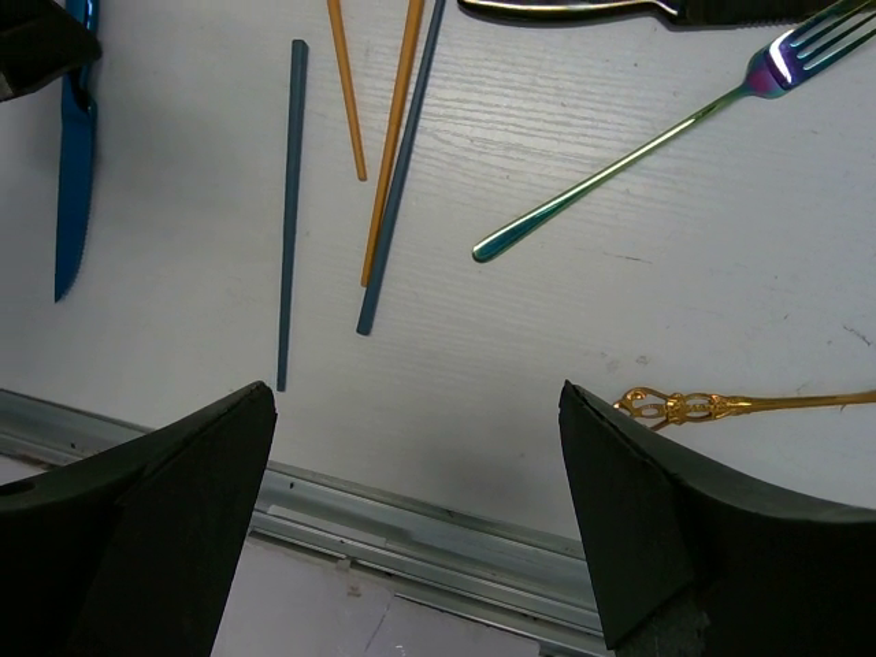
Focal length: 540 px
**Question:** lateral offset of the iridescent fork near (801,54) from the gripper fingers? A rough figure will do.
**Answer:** Right 17cm.

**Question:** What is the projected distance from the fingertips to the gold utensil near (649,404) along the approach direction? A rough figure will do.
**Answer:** Roughly 7cm.

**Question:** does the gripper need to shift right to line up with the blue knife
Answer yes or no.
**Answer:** No.

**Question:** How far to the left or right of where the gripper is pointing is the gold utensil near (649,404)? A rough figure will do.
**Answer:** Right 12cm.

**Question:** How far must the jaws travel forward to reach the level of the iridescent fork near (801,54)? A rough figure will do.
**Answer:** Roughly 17cm.

